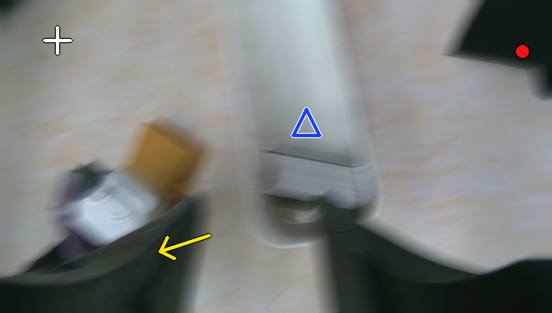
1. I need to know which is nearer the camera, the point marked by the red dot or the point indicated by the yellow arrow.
The point indicated by the yellow arrow.
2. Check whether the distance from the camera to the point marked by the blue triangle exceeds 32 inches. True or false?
False.
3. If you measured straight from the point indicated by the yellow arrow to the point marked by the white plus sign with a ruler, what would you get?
Approx. 20.7 inches.
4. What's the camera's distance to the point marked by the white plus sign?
Approx. 19.1 inches.
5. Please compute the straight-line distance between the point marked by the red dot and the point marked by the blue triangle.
Approx. 8.2 inches.
